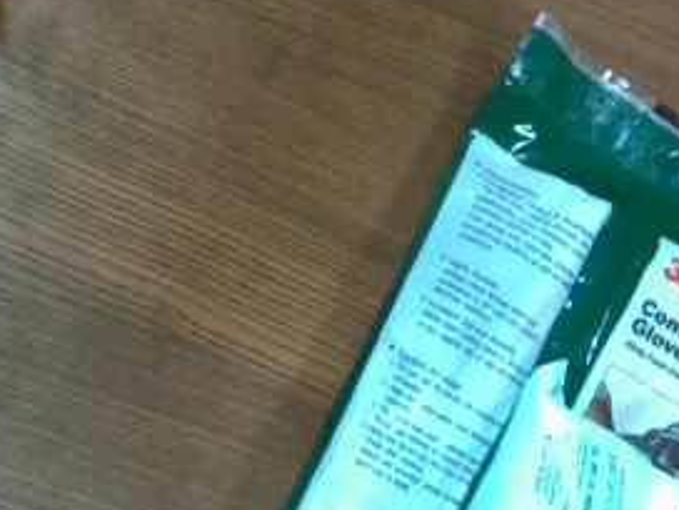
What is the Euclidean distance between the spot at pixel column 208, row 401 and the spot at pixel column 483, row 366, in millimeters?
88 mm
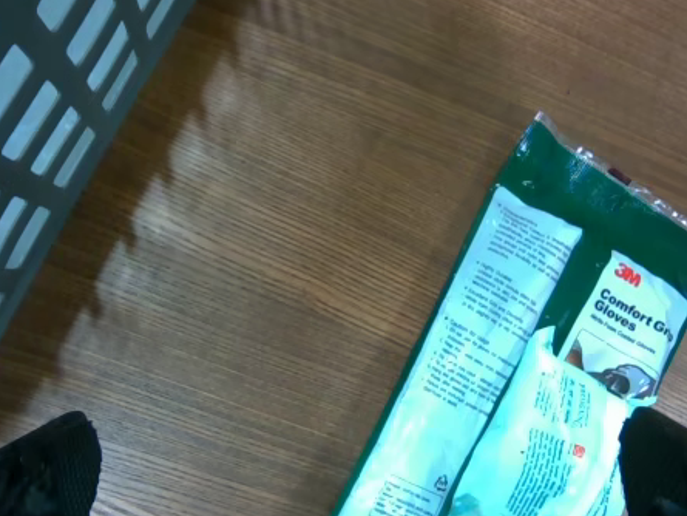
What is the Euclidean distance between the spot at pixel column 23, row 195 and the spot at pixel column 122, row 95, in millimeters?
65 mm
